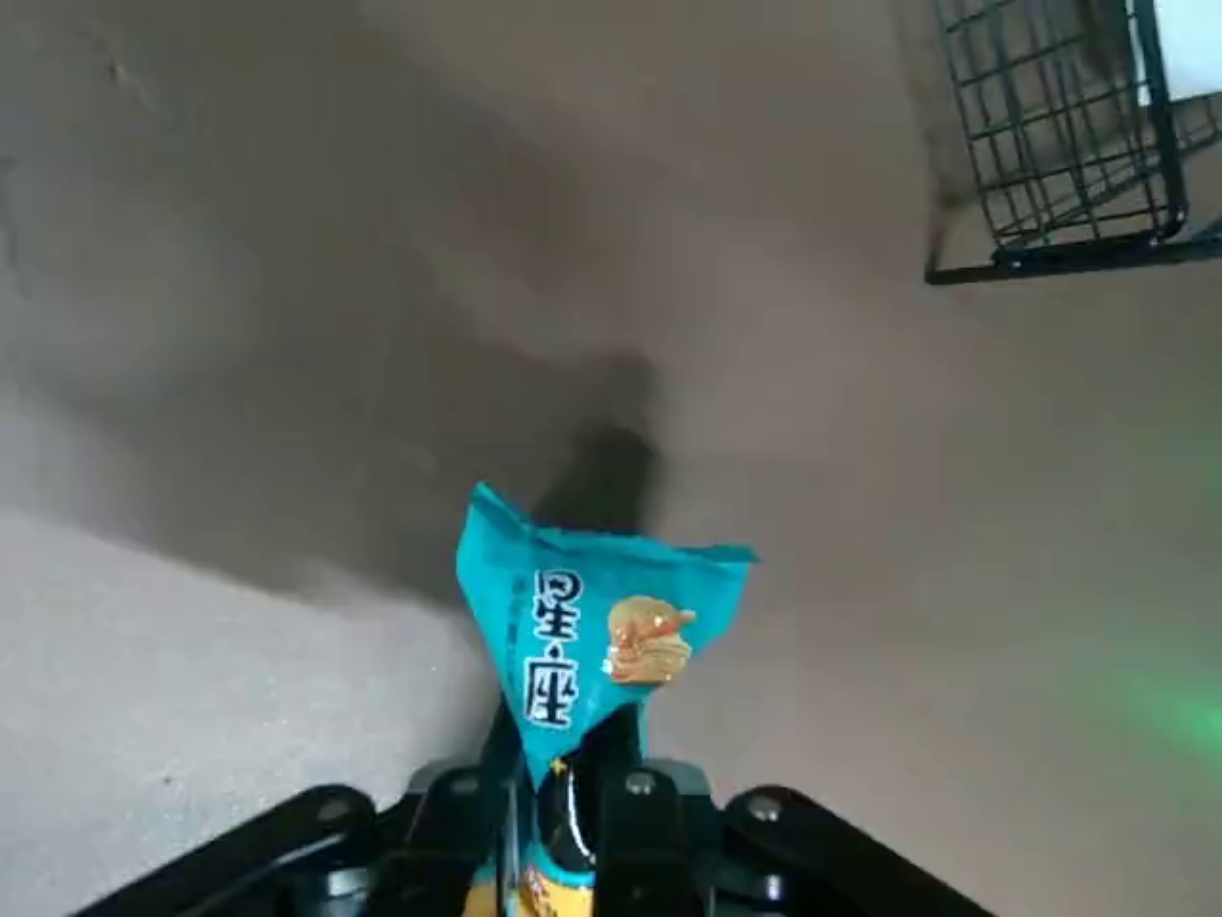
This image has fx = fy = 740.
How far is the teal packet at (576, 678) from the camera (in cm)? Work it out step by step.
Real size ≈ 3.9 cm
Edges: (556, 761), (611, 535)
Size in the image = √((611 − 556)² + (761 − 535)²) = 233 px
Depth = focal length × real size / size in the image = 740 × 3.9 / 233 = 12.4 cm
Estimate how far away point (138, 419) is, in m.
0.137
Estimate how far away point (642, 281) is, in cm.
17.2
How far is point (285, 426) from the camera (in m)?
0.147
